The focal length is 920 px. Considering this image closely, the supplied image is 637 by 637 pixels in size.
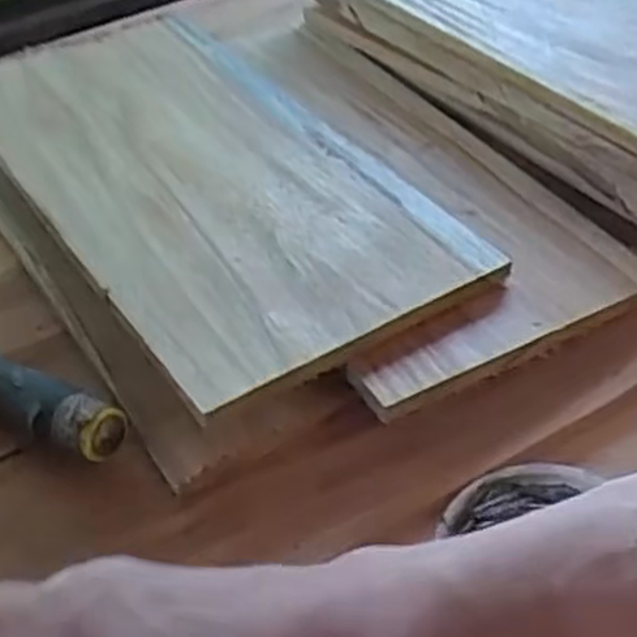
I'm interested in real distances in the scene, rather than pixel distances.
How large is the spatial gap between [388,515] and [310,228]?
188 mm

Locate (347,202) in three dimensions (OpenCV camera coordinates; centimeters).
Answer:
(1.8, -7.5, 59.5)

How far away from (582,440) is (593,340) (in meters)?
0.064

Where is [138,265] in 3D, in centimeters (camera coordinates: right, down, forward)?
(-10.6, -3.2, 54.2)

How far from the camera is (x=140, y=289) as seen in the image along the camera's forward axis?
20.62 inches

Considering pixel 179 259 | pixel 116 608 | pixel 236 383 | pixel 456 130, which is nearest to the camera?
pixel 116 608

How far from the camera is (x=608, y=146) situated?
0.607 meters

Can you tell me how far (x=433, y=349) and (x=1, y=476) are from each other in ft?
0.822

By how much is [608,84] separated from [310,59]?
254 millimetres

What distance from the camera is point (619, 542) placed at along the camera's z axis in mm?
284

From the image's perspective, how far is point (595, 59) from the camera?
0.654 meters

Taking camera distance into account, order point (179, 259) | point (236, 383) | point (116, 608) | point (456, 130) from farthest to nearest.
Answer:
point (456, 130) > point (179, 259) > point (236, 383) > point (116, 608)

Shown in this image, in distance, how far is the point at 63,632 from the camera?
25.4 cm

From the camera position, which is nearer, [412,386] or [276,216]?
[412,386]

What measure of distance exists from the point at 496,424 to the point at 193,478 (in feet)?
0.558

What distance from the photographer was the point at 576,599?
0.273 metres

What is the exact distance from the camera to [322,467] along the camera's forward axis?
49.8cm

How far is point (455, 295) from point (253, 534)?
0.180 meters

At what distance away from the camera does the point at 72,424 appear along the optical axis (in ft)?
1.585

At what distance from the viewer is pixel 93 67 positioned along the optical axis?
73.0cm

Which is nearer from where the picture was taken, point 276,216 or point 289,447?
point 289,447

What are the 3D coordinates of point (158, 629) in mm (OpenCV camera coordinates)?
(-45, 87, 256)

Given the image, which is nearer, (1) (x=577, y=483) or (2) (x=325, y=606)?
(2) (x=325, y=606)
